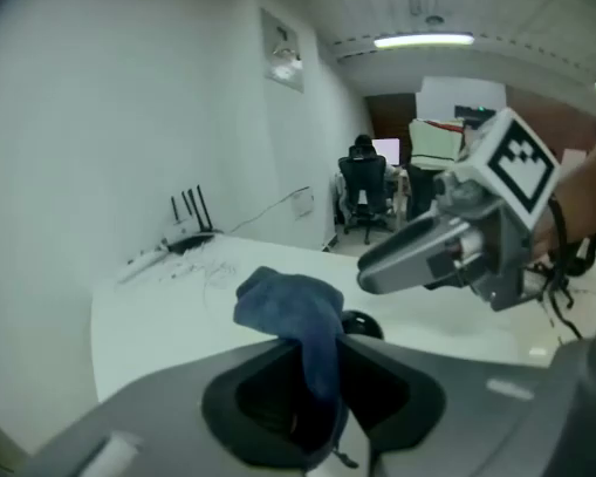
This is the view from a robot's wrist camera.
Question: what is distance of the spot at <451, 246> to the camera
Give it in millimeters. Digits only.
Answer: 96

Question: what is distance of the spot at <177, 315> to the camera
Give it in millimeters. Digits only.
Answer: 335

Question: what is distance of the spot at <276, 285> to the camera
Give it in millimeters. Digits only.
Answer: 109

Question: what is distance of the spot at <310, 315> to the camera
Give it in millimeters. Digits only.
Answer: 97

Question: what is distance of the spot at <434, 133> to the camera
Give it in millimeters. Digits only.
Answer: 797

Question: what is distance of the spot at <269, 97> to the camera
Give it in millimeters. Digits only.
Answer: 957

